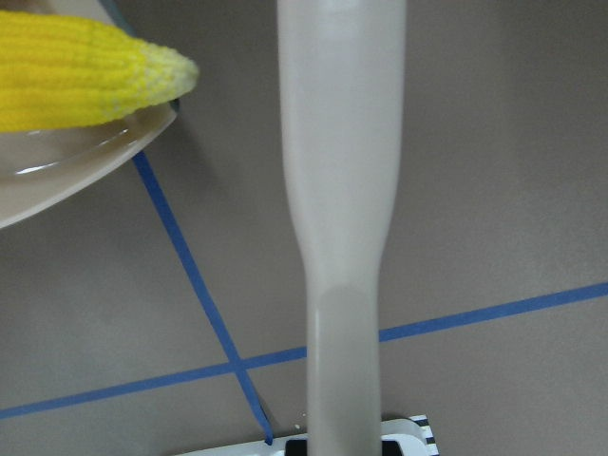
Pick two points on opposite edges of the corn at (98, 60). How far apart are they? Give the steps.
Actual size ≈ 3.9 cm
Endpoints: (98, 23), (98, 123)
Apparent size = 123 − 23 = 100 px
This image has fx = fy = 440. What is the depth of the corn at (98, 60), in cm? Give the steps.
Depth = focal length × actual size ÷ apparent size = 440 × 3.9 ÷ 100 = 17.2 cm
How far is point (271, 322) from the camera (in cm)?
33.3
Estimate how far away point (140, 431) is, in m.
0.398
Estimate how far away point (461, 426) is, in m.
0.347
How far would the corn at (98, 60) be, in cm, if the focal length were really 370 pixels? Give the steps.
Depth = focal length × actual size ÷ apparent size = 370 × 3.9 ÷ 100 = 14.4 cm
